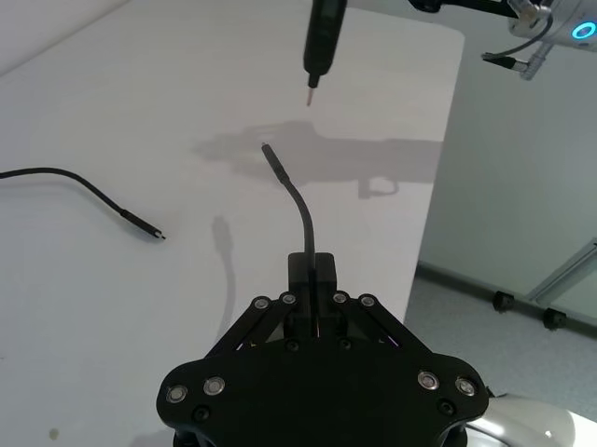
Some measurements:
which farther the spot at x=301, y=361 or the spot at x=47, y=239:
spot at x=47, y=239
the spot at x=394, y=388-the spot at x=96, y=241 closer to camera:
spot at x=394, y=388
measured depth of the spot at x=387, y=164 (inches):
14.1
